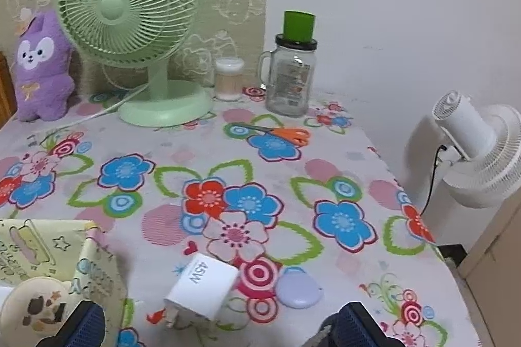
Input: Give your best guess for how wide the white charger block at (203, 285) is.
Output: 4.3 cm
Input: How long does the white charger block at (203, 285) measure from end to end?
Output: 6.1 cm
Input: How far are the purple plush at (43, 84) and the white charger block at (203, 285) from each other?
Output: 48.9 cm
